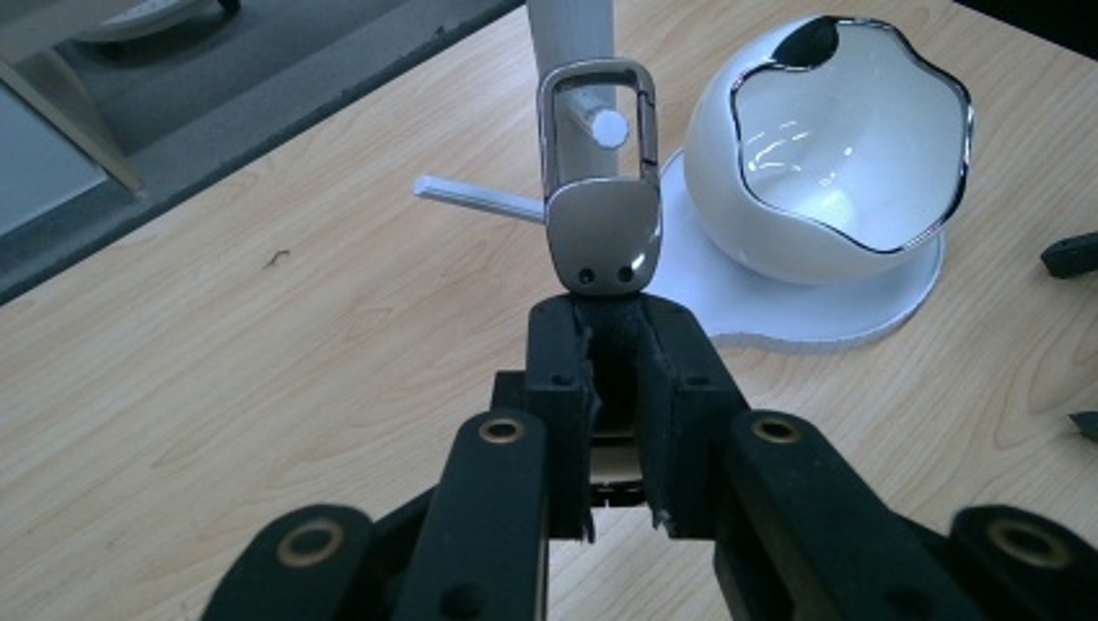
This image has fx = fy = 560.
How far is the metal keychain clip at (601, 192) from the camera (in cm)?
12.1
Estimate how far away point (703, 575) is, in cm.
25.9
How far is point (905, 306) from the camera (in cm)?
30.0
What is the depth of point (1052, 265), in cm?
30.6
